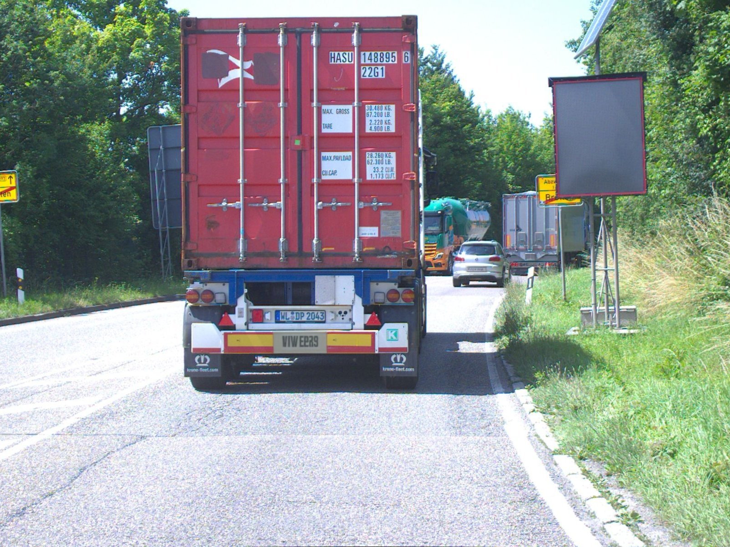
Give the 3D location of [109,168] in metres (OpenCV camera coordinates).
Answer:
(-8.01, -3.27, 49.01)

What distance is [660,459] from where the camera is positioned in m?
10.3

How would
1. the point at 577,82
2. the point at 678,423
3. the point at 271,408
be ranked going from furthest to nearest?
the point at 577,82 > the point at 271,408 > the point at 678,423

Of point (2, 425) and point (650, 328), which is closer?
point (2, 425)

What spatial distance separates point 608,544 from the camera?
8032mm

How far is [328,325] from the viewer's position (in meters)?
15.6

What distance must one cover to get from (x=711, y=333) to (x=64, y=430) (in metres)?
10.1

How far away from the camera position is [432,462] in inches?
429

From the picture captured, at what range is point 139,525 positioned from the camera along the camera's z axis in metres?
8.46

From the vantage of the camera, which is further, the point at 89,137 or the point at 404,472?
the point at 89,137

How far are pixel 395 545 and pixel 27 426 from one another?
5.99 m

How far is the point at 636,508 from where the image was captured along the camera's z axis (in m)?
9.03

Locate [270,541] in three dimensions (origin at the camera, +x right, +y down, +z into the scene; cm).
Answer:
(-48, 134, 786)

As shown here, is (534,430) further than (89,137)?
No

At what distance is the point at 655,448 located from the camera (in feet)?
35.5

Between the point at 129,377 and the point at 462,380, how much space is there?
380cm

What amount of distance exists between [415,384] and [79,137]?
32.5 meters

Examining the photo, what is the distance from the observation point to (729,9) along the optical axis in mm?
25120

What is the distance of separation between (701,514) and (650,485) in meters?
1.34

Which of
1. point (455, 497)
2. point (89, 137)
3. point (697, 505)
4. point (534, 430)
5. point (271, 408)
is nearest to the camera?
point (697, 505)

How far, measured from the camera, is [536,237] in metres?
72.2

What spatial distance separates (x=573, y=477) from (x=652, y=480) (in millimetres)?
804

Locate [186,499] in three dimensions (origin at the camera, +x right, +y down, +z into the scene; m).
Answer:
(-1.06, 1.34, 9.27)
